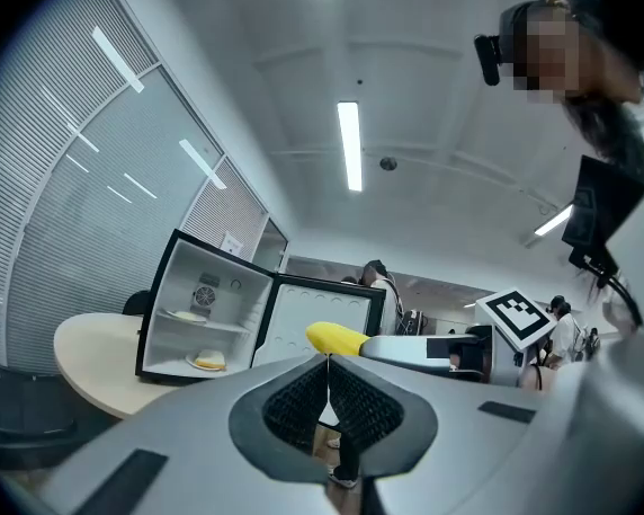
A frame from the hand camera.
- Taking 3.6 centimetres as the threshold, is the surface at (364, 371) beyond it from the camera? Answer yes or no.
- yes
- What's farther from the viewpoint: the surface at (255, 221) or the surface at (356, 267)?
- the surface at (356, 267)
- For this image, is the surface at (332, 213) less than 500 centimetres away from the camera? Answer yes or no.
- yes
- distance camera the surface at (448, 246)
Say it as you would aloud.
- two hundred seventy-nine centimetres
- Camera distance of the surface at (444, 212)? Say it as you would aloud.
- three hundred centimetres
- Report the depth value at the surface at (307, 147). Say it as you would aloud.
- two hundred sixty-three centimetres
